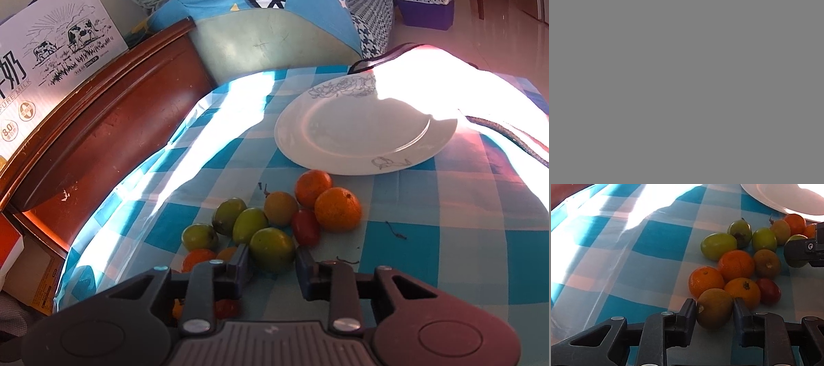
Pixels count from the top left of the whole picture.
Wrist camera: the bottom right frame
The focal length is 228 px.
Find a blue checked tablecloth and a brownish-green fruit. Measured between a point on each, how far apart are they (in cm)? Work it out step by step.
Blue checked tablecloth: pixel (624, 251), depth ≈ 22.8 cm
Brownish-green fruit: pixel (714, 307), depth ≈ 14.0 cm
Gap across the image ≈ 10.2 cm
Depth gap = 22.8 - 14.0 = 8.8 cm
Straight-line distance = √(gap across the image² + depth gap²) = √(10.2² + 8.8²) = 13.5 cm
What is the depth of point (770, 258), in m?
0.210
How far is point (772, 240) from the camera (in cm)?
23.2
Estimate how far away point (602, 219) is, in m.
0.270
